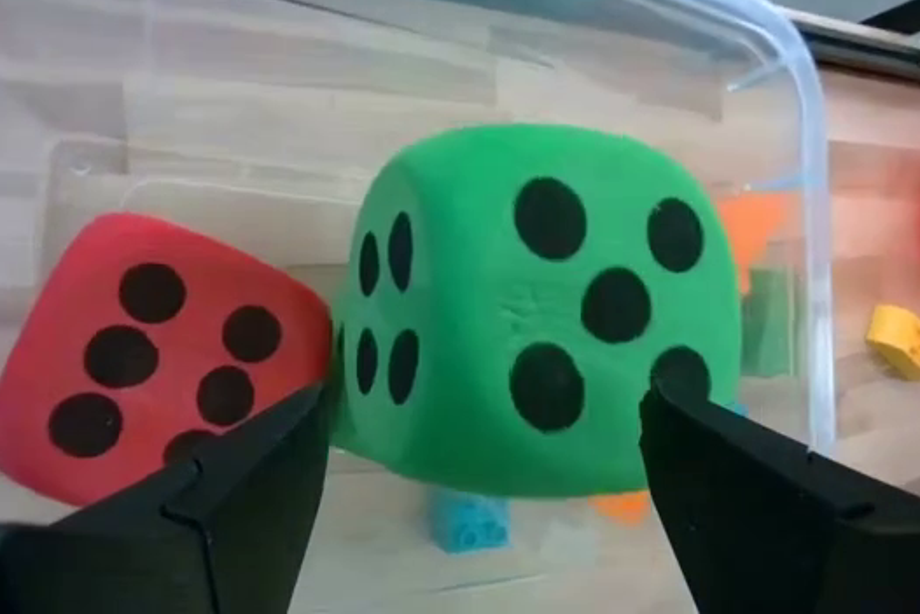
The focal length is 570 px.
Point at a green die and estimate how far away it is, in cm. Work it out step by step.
Location: (541, 289)
Endpoints: (536, 496), (541, 127)
Span in pixels = sqrt((541 - 536)^2 + (496 - 127)^2) = 369 px
Physical span ≈ 7.6 cm
Distance = focal length * physical span / span in pixels = 570 * 7.6 / 369 = 11.7 cm
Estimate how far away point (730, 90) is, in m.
0.375
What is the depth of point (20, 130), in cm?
21.4
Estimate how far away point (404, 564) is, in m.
0.266
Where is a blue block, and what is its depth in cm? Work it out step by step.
Location: (467, 515)
Endpoints: (431, 521), (508, 521)
Span in pixels = 508 - 431 = 77 px
Physical span ≈ 3.6 cm
Distance = focal length * physical span / span in pixels = 570 * 3.6 / 77 = 26.6 cm
